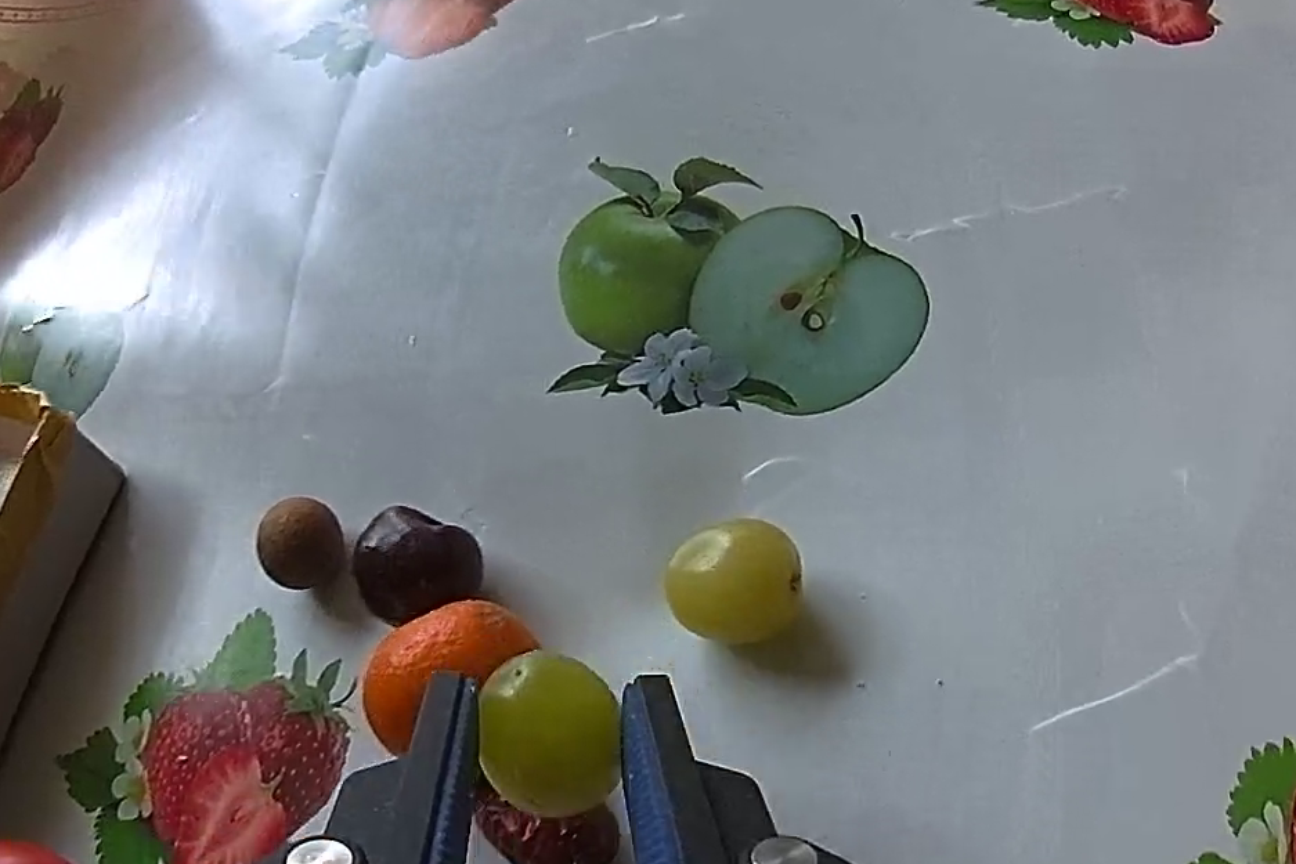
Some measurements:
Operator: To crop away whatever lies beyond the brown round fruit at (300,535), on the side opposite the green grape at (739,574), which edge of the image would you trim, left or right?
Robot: Left
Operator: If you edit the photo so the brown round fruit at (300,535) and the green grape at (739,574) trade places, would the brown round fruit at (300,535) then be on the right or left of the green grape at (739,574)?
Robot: Right
